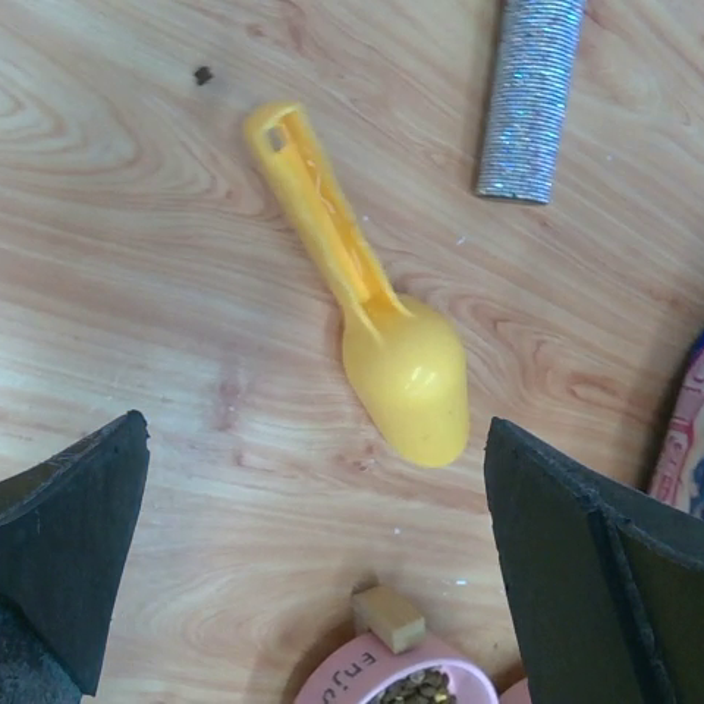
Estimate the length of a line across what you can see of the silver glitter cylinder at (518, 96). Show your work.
Actual size ≈ 3.8 cm
Endpoints: (492, 92), (565, 103)
Apparent size = sqrt((565 - 492)^2 + (103 - 92)^2) = 74 px
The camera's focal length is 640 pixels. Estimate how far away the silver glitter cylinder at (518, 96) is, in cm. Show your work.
Depth = focal length * actual size / apparent size = 640 * 3.8 / 74 = 32.9 cm
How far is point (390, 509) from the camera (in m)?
0.375
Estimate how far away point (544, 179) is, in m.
0.331
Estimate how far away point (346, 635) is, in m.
0.378
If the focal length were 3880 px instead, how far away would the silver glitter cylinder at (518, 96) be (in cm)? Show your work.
Depth = focal length * actual size / apparent size = 3880 * 3.8 / 74 = 199.2 cm
